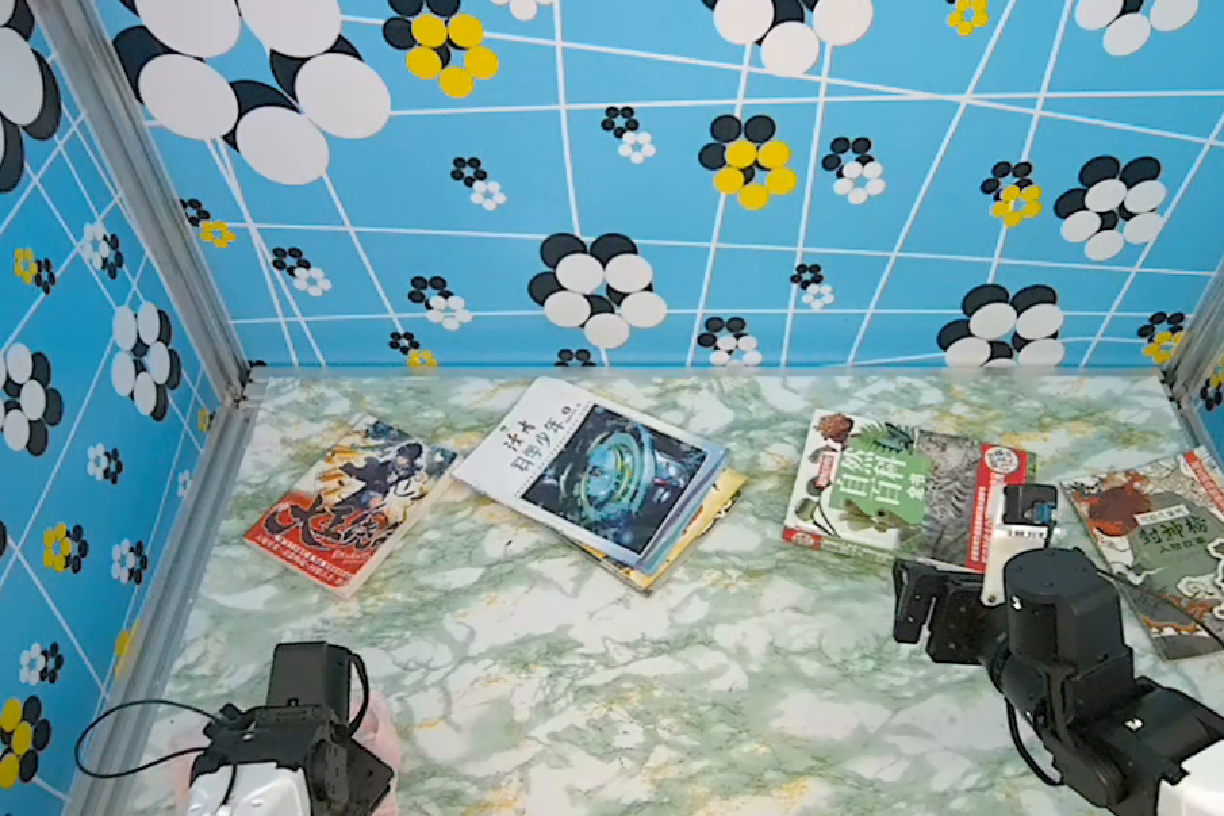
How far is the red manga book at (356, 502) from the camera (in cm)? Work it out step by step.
True size ≈ 20.2 cm
Edges: (297, 572), (414, 433)
Size in the image = sqrt((414 - 297)^2 + (572 - 433)^2) = 182 px
Focal length ≈ 1000 px
Depth = focal length * true size / size in the image = 1000 * 20.2 / 182 = 111.0 cm
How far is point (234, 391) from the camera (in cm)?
124.5
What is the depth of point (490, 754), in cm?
92.4
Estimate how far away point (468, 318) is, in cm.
120.8
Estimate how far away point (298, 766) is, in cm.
61.1
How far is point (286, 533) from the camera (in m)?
1.060
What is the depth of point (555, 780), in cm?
90.9
